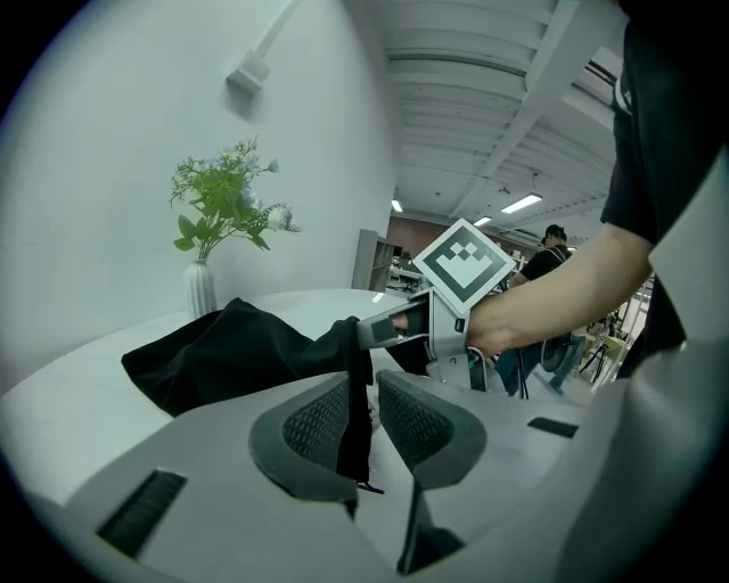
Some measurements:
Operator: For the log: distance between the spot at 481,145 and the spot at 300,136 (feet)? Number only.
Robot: 9.7
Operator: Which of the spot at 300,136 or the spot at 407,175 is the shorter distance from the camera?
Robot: spot at 300,136
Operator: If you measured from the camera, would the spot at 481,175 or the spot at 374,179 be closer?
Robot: spot at 374,179
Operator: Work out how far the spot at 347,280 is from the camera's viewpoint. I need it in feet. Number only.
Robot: 4.1
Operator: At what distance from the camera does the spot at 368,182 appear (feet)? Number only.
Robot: 3.8
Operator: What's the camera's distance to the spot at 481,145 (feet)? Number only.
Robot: 6.1
